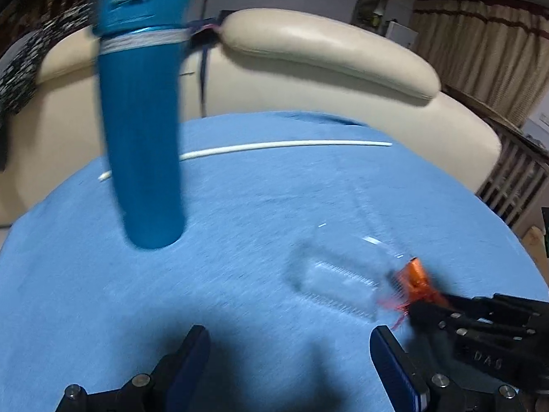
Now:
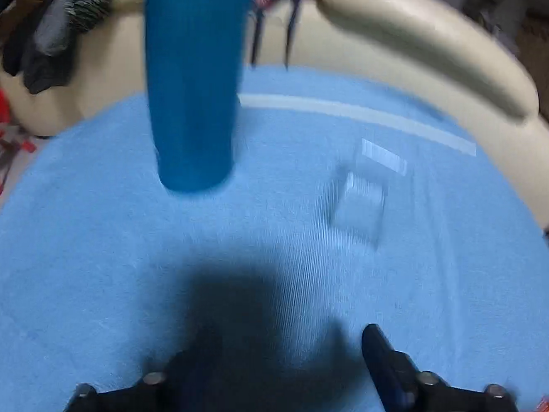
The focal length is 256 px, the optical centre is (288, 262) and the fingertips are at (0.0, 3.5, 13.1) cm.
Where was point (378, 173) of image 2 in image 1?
[310, 194]
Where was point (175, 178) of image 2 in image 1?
[143, 234]
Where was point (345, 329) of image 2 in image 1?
[325, 352]
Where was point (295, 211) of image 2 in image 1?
[249, 242]
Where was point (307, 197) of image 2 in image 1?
[256, 228]
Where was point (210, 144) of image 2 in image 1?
[163, 201]
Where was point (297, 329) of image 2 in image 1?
[278, 356]
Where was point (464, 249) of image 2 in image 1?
[405, 235]
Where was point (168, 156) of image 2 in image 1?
[135, 214]
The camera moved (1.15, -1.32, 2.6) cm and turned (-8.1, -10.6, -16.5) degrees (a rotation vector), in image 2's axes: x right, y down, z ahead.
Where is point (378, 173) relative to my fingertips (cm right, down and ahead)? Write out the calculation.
Same point in image 1: (310, 194)
Lens distortion: too large to triangulate
Estimated depth ≈ 23.2 cm
Right of the camera ≈ 9.0 cm
Down from the camera ≈ -8.8 cm
From the fingertips = (right, down, depth) − fingertips = (9.0, -8.8, 23.2) − (0.0, 3.5, 13.1) = (9.0, -12.3, 10.1) cm
Between the fingers? no
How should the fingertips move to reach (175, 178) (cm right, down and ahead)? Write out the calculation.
Same point in image 1: (143, 234)
Lens distortion: too large to triangulate
Estimated depth ≈ 16.5 cm
Right of the camera ≈ -8.1 cm
Down from the camera ≈ -6.0 cm
From the fingertips = (right, down, depth) − fingertips = (-8.1, -6.0, 16.5) − (0.0, 3.5, 13.1) = (-8.1, -9.5, 3.4) cm
Between the fingers? no
